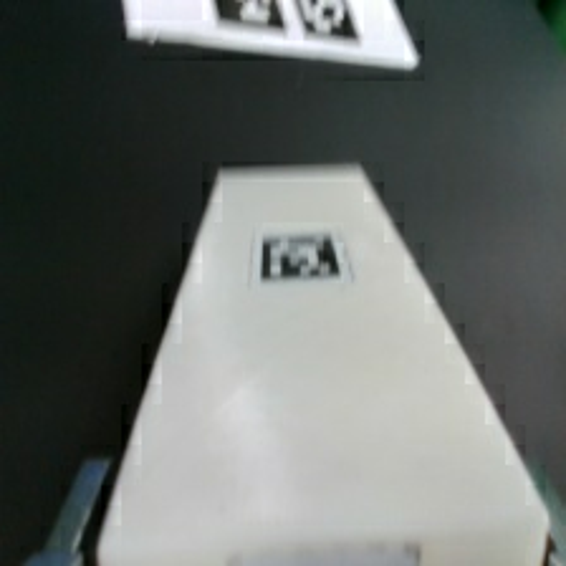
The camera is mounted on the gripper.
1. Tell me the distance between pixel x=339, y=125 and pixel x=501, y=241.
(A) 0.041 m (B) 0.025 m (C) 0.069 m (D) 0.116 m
(D) 0.116 m
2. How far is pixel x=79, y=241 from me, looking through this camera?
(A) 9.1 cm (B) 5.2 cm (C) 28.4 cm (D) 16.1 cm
(D) 16.1 cm
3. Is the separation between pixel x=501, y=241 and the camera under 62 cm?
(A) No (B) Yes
(B) Yes
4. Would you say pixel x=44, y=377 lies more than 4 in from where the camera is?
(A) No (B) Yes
(B) Yes
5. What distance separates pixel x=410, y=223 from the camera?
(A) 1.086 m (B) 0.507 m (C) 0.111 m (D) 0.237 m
(D) 0.237 m
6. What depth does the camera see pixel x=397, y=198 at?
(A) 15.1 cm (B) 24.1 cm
(B) 24.1 cm
